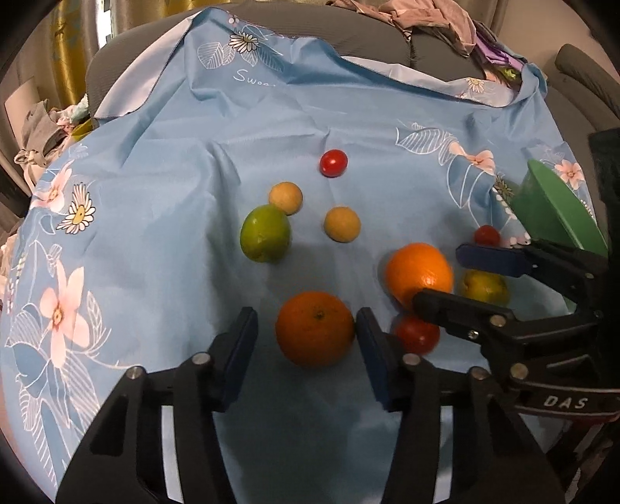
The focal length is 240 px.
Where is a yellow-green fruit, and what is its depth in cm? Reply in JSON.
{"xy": [481, 286], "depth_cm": 13.6}
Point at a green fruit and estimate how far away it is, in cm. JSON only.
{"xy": [266, 230], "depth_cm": 14.1}
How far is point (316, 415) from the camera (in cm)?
10.8
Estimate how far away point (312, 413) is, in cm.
10.8
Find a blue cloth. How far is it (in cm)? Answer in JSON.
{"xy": [130, 266], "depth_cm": 14.0}
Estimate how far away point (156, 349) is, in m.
0.11
